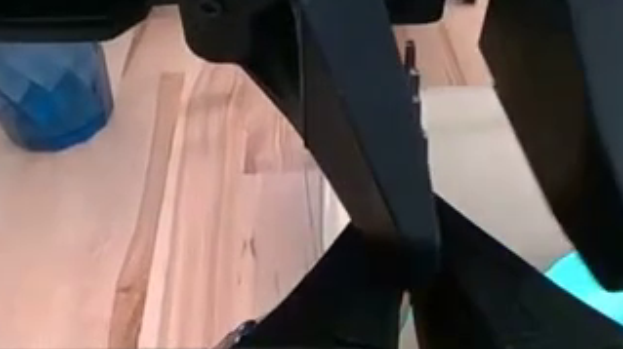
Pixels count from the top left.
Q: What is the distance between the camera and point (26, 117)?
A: approximately 364 mm
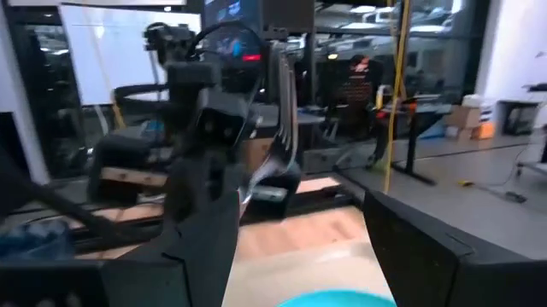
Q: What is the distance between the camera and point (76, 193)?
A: approximately 2638 mm
